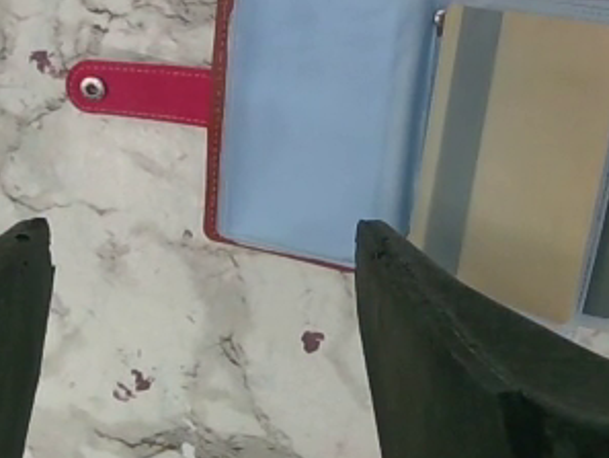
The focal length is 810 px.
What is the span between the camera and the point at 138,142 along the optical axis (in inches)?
12.01

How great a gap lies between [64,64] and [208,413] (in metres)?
0.149

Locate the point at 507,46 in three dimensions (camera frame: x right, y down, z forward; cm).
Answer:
(5.9, -5.3, 23.4)

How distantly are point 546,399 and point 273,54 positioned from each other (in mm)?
209

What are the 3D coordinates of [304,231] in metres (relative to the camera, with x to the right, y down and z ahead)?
(0.000, 0.000, 0.279)

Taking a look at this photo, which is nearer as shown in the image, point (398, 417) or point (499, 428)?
point (499, 428)

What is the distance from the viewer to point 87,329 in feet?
1.103

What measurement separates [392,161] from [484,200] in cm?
3.2

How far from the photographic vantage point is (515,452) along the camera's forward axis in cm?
6.7

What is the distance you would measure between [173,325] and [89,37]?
117 mm

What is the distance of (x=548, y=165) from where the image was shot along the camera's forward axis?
0.237 m

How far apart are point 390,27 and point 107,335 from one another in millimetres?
174

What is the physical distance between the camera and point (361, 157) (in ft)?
0.870

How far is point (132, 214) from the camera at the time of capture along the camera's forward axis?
31.4 centimetres

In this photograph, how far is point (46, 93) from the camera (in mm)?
314

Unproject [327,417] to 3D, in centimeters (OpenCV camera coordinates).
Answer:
(0.8, 6.8, 30.7)

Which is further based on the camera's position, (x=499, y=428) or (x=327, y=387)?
(x=327, y=387)

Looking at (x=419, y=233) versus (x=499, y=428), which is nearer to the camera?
(x=499, y=428)

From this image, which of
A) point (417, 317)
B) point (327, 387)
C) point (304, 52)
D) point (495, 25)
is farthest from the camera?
point (327, 387)

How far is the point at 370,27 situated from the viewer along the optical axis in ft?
0.829

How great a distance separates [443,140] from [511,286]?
0.048m

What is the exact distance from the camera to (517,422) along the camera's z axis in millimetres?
67

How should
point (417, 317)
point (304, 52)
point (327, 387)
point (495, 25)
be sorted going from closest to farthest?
point (417, 317) < point (495, 25) < point (304, 52) < point (327, 387)
